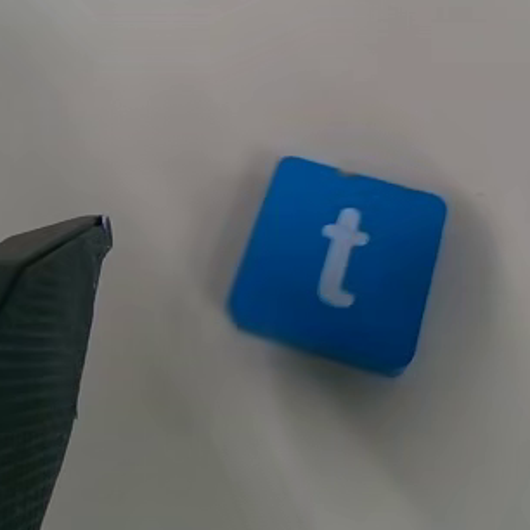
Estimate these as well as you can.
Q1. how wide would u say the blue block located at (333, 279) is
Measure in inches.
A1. About 1.3 in.

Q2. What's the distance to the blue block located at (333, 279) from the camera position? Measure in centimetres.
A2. About 12.0 cm.

